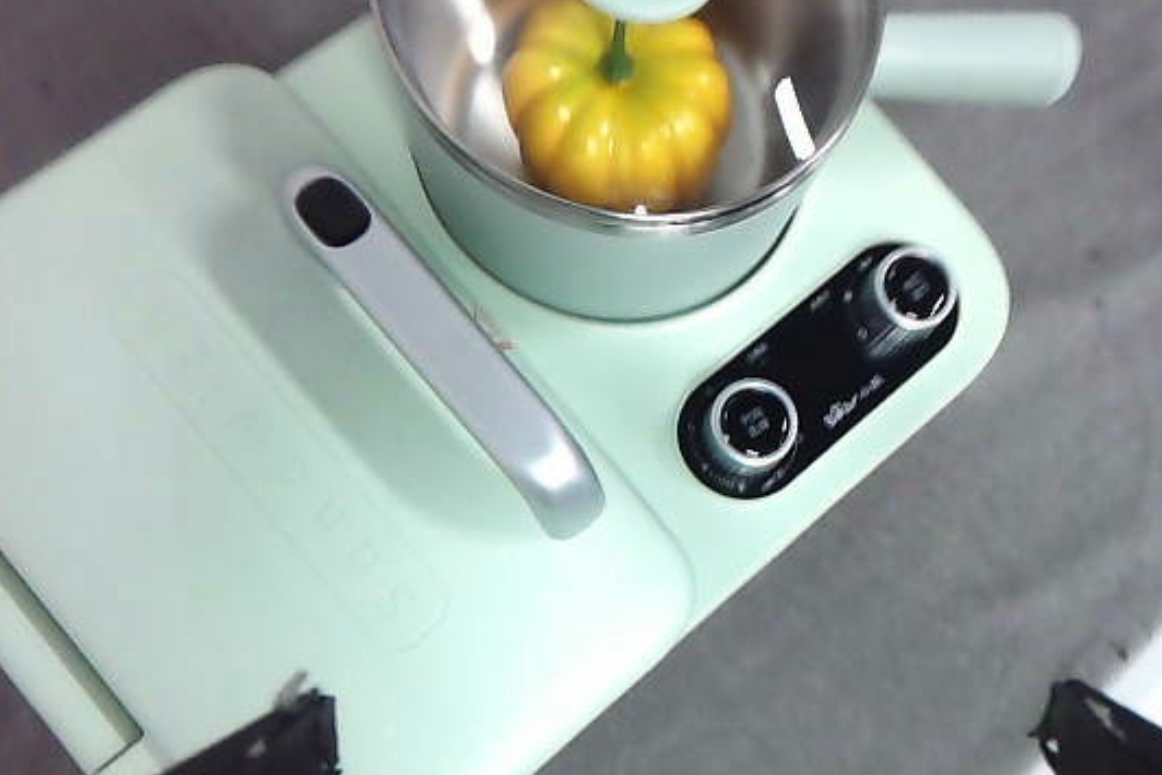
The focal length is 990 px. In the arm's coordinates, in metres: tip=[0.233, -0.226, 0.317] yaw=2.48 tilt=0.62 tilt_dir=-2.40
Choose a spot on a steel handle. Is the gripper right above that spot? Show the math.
Steel handle: pixel (350, 236)
Spot straight below the gripper: (617, 730)
Error right in the picture ~ -0.086 m
Error up in the picture ~ 0.143 m
Picture right, in the arm's axes = (cos(yaw), sin(yaw)) = (cos(2.48), sin(2.48)) = (-0.789, 0.614)
Picture up, in the arm's axes = (-sin(yaw), cos(yaw)) = (-0.614, -0.789)
Move = error right * picture right + error up * picture up = -0.086 * (-0.789, 0.614) + 0.143 * (-0.614, -0.789) = (-0.020, -0.166) m
Target = tip + move = (0.233, -0.226) + (-0.020, -0.166) = (0.213, -0.392) m
Distance to move = sqrt((-0.020)**2 + (-0.166)**2) = 0.167 m
Lined up (within 0.02 m)? 0.167 >= 0.02, so no
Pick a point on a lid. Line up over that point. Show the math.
Lid: pixel (529, 145)
Spot straight below the gripper: (617, 730)
Error right in the picture ~ -0.037 m
Error up in the picture ~ 0.193 m
Picture right, in the arm's axes = (cos(yaw), sin(yaw)) = (cos(2.48), sin(2.48)) = (-0.789, 0.614)
Picture up, in the arm's axes = (-sin(yaw), cos(yaw)) = (-0.614, -0.789)
Move = error right * picture right + error up * picture up = -0.037 * (-0.789, 0.614) + 0.193 * (-0.614, -0.789) = (-0.089, -0.175) m
Target = tip + move = (0.233, -0.226) + (-0.089, -0.175) = (0.144, -0.401) m
Distance to move = sqrt((-0.089)**2 + (-0.175)**2) = 0.196 m
Lined up to begin with (within 0.02 m)? 0.196 >= 0.02, so no
